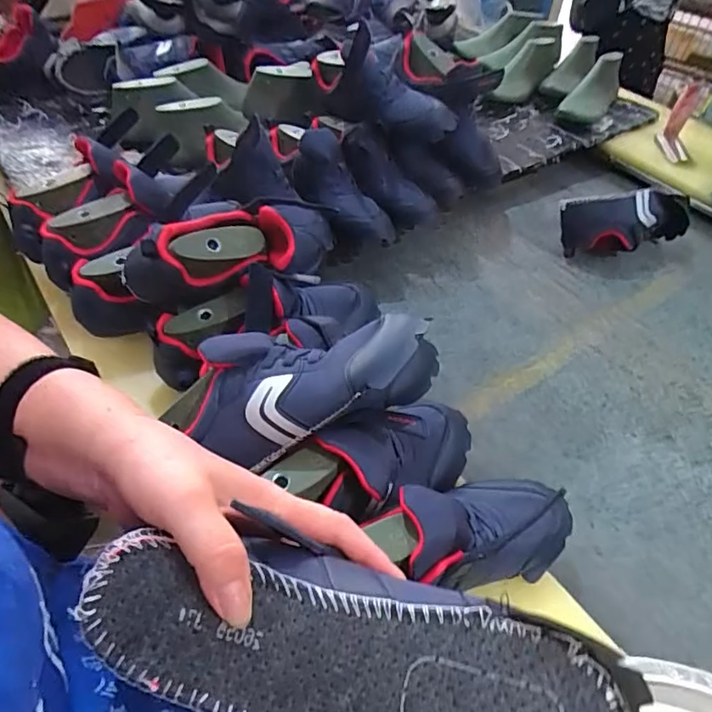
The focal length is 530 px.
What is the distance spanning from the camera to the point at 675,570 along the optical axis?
0.53 meters

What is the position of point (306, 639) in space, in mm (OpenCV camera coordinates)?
(-22, 125, 236)

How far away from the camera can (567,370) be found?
69.9 centimetres

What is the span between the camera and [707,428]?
65.1 cm

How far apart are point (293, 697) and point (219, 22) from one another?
1.18 m

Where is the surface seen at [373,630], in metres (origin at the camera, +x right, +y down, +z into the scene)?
(0.008, 0.122, 0.238)

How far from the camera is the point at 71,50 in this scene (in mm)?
954

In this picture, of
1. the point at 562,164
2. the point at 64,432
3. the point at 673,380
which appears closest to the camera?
the point at 64,432

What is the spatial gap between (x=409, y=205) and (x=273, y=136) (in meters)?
0.24

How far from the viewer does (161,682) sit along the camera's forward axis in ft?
0.75

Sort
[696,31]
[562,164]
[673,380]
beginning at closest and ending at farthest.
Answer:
[673,380]
[562,164]
[696,31]

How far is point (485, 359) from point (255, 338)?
1.191 ft

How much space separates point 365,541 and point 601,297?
2.199 feet

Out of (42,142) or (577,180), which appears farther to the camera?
(577,180)

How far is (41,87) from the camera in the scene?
100.4 cm

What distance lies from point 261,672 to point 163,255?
1.215 ft

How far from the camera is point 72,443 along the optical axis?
28.7cm

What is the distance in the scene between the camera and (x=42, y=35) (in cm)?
102.5

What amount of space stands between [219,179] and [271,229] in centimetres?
25.0

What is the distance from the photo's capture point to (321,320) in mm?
528

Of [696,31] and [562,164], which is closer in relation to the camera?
[562,164]

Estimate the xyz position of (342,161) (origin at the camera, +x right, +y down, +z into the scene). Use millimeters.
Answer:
(-19, -279, 764)

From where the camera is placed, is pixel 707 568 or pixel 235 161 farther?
pixel 235 161
